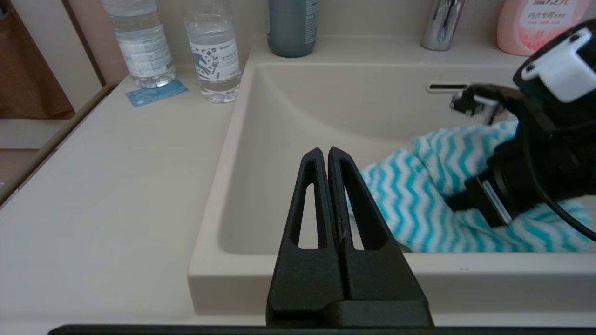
Prompt: What's the straight distance from the point at [521, 155] over to the point at [416, 95]? Answer in meters. Return JSON.
Response: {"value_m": 0.259}

Prompt: Depth to the point at [30, 20], please. Answer in meters. Return JSON.
Response: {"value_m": 0.497}

Prompt: Give me the range from the camera to the point at [351, 98]. Answer in meters. Return JSON.
Response: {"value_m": 0.460}

Prompt: 0.3 metres — is the point at [68, 82] closer than that to the camera? Return JSON.
Response: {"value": false}

Prompt: The point at [19, 46]: how much farther than the point at [521, 155]? Answer in meters. Return JSON.
Response: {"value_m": 0.288}

